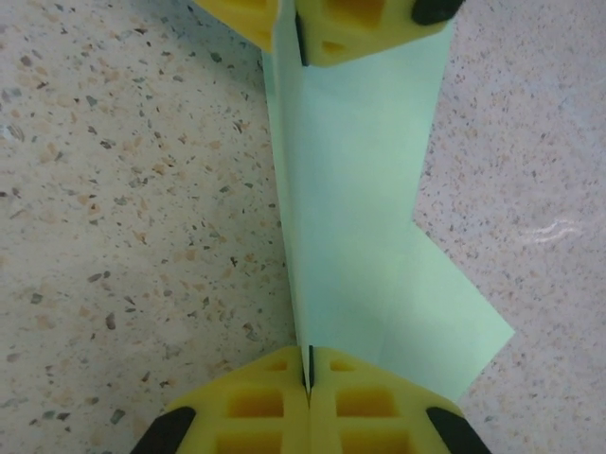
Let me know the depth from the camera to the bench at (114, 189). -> About 99 mm
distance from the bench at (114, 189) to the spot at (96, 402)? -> About 53 mm
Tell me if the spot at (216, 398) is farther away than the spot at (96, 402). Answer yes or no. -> No
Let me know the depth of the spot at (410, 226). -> About 151 mm
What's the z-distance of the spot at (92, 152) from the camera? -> About 98 mm
